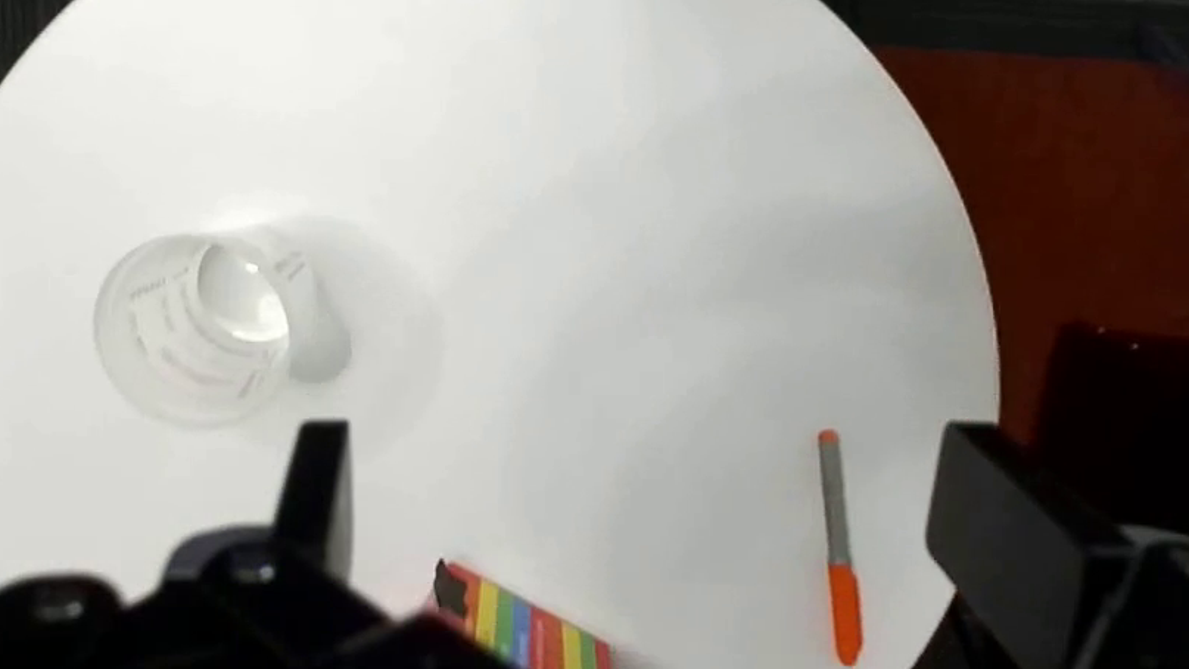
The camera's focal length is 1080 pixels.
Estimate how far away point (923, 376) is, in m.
0.578
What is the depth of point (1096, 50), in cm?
123.2
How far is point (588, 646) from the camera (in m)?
0.612
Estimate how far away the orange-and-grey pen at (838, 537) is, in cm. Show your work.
Physical span: about 13.8 cm
Edge pixels: (828, 429), (851, 665)
Span in pixels = sqrt((851 - 828)^2 + (665 - 429)^2) = 237 px
Depth = focal length * physical span / span in pixels = 1080 * 13.8 / 237 = 62.9 cm
